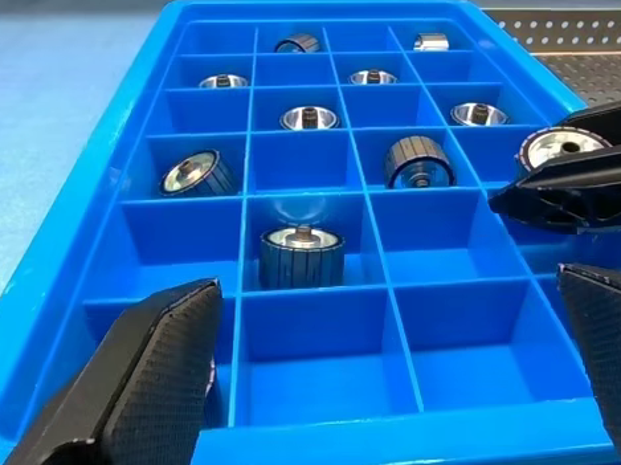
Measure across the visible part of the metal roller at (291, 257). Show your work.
True size ~ 3.3 cm
Opposite edges: (260, 257), (343, 257)
Size in the image = 343 - 260 = 83 px
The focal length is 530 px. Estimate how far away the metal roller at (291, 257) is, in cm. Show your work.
Depth = focal length * true size / size in the image = 530 * 3.3 / 83 = 21.1 cm
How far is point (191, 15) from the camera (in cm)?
35.8
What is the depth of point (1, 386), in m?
0.122
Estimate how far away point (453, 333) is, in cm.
19.4
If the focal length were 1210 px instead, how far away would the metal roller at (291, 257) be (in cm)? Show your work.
Depth = focal length * true size / size in the image = 1210 * 3.3 / 83 = 48.1 cm
